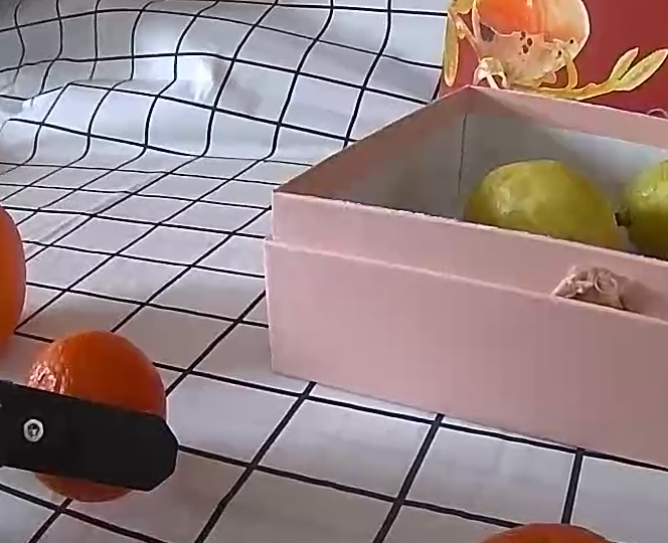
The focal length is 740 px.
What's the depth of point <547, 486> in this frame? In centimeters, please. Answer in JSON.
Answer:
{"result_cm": 20.9}
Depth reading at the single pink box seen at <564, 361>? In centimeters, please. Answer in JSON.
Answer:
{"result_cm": 21.2}
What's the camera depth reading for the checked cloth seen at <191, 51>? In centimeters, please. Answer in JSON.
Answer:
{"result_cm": 52.2}
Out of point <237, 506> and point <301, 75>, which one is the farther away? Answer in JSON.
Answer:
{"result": "point <301, 75>"}
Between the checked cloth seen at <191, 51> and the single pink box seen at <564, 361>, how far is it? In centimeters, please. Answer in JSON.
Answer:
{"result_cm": 40.2}
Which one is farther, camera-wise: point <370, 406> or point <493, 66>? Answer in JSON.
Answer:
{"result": "point <493, 66>"}
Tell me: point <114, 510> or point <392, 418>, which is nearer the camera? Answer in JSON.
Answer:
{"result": "point <114, 510>"}
